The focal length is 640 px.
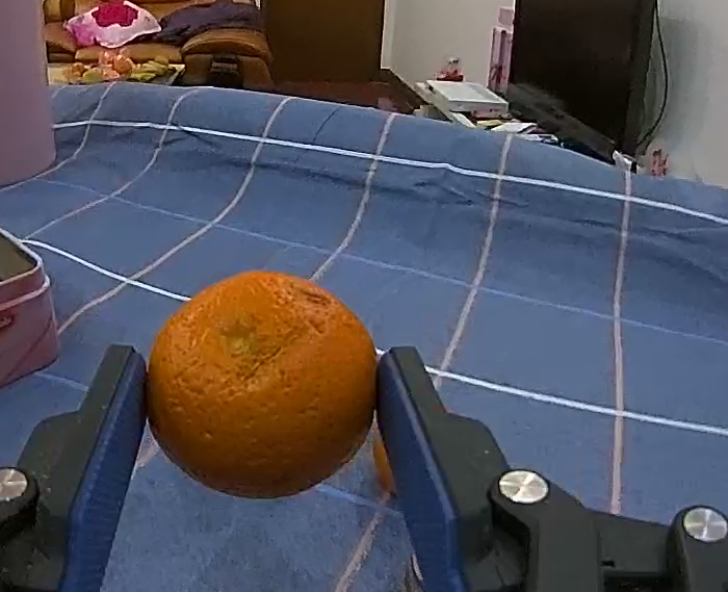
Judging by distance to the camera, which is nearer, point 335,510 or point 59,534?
point 59,534

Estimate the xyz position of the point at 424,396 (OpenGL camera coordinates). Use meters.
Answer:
(0.010, -0.017, -0.105)

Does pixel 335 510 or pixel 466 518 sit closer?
pixel 466 518

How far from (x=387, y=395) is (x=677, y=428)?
22.3cm

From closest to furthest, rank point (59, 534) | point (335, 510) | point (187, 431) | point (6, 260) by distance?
point (59, 534)
point (187, 431)
point (335, 510)
point (6, 260)

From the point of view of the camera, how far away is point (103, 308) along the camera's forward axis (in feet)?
1.041

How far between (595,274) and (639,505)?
185mm

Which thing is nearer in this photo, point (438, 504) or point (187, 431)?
point (438, 504)

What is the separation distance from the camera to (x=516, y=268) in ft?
1.293

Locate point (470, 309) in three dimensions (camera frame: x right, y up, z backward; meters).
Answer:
(0.060, -0.008, -0.359)

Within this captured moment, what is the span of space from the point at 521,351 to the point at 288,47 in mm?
4326

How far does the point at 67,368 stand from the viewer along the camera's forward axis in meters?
0.271

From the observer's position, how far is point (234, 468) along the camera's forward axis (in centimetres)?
10.9

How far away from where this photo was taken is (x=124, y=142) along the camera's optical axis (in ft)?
1.643

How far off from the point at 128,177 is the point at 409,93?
3.852 m

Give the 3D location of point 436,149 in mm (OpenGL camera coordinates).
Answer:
(52, 101, -439)

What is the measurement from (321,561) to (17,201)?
1.184ft

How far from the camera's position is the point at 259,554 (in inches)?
7.99

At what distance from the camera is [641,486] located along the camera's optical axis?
0.243 meters

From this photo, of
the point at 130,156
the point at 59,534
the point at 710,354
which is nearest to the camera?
the point at 59,534

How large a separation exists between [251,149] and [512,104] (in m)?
1.837

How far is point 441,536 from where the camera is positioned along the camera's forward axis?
8.0 centimetres

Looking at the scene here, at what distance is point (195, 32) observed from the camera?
3.241 metres
